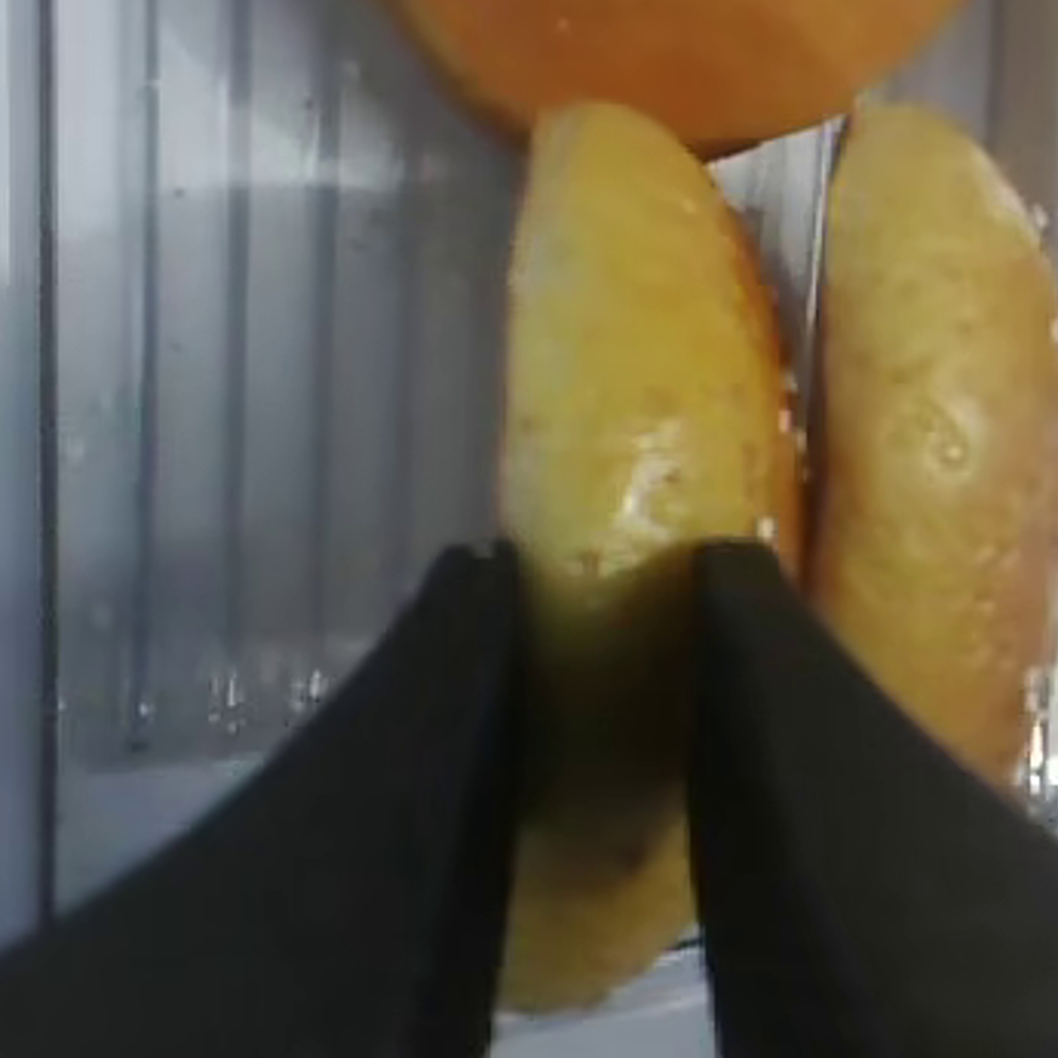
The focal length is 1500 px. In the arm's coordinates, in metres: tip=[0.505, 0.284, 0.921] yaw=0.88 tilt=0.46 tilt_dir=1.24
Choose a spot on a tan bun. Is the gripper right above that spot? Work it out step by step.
Tan bun: pixel (633, 372)
Spot straight below the gripper: (600, 708)
Offset right in the picture ≈ 0.005 m
Offset up in the picture ≈ 0.026 m
Picture right, in the arm's axes = (cos(yaw), sin(yaw)) = (cos(0.88), sin(0.88)) = (0.637, 0.771)
Picture up, in the arm's axes = (-sin(yaw), cos(yaw)) = (-0.771, 0.637)
Move = offset right * picture right + offset up * picture up = 0.005 * (0.637, 0.771) + 0.026 * (-0.771, 0.637) = (-0.017, 0.020) m
Goal = tip + move = (0.505, 0.284) + (-0.017, 0.020) = (0.488, 0.304) m
Distance to move = sqrt((-0.017)^2 + 0.020^2) = 0.026 m
Lined up (within 0.02 m)? 0.026 >= 0.02, so no
